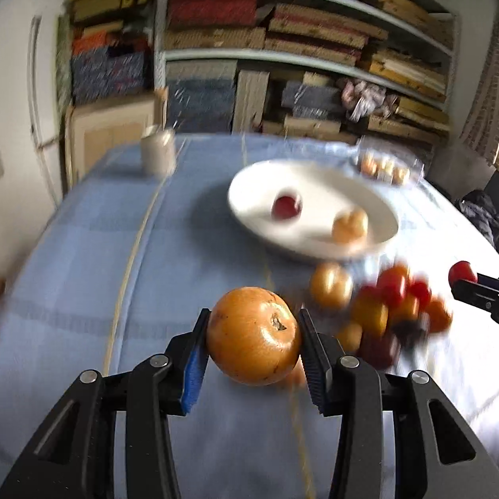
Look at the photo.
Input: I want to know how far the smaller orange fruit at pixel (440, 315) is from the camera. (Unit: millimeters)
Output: 192 mm.
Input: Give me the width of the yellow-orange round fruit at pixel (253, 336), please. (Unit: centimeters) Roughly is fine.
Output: 4 cm.
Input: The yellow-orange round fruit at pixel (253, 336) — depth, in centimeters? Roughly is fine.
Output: 9 cm.
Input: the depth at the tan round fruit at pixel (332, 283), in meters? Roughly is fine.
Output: 0.23 m.
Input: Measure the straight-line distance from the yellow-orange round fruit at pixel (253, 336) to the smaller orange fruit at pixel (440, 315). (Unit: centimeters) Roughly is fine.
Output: 22 cm.
